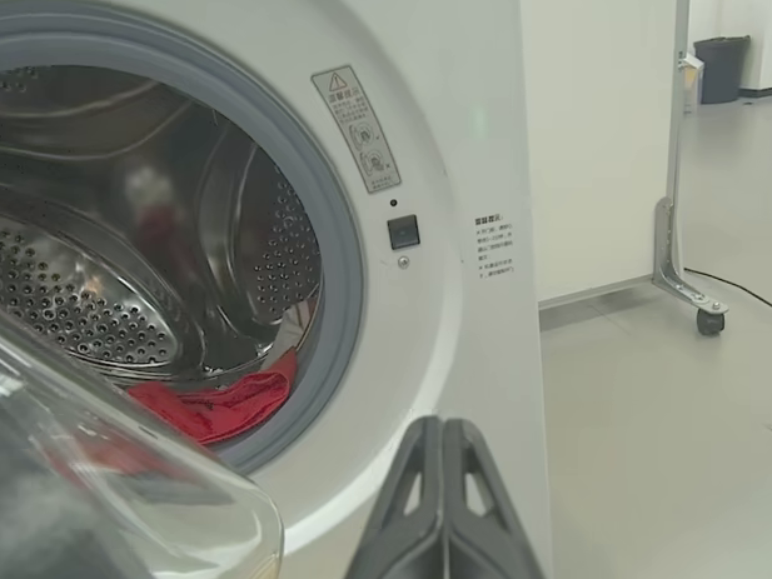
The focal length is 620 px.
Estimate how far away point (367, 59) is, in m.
0.342
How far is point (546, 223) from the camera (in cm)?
107.8
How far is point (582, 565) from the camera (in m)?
0.741
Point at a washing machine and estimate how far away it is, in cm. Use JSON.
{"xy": [195, 71], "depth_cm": 32.9}
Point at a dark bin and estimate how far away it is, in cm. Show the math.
Position in the image: (723, 53)
Edge pixels: (721, 38), (729, 100)
Size in the image = √((729 − 721)² + (100 − 38)²) = 63 px
True size ≈ 23.8 cm
Distance = focal length × true size / size in the image = 620 × 23.8 / 63 = 234.2 cm
